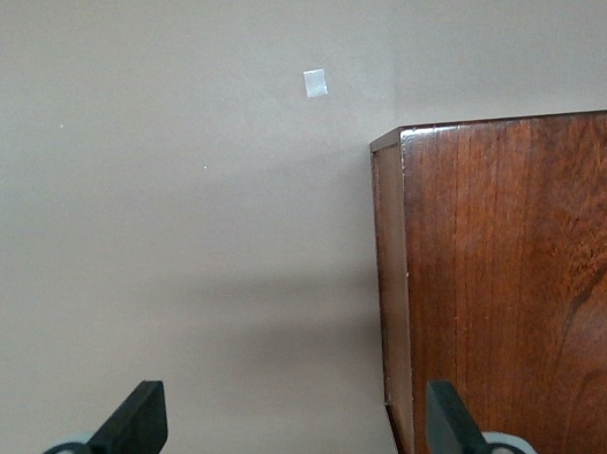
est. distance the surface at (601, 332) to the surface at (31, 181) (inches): 24.8
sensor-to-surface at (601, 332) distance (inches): 13.8
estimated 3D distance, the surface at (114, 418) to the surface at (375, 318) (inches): 18.4
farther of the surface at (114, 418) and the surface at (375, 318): surface at (375, 318)
